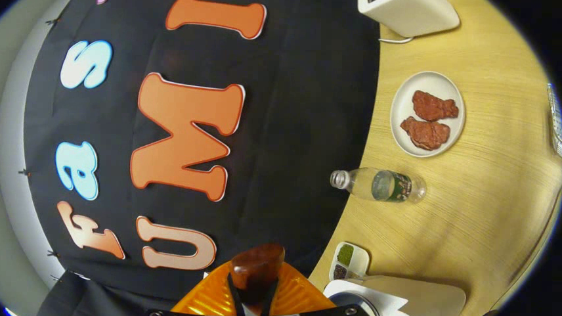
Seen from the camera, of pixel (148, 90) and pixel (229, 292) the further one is pixel (148, 90).
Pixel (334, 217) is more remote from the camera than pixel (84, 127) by 290 millimetres.
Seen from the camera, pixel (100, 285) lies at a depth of 561 millimetres.
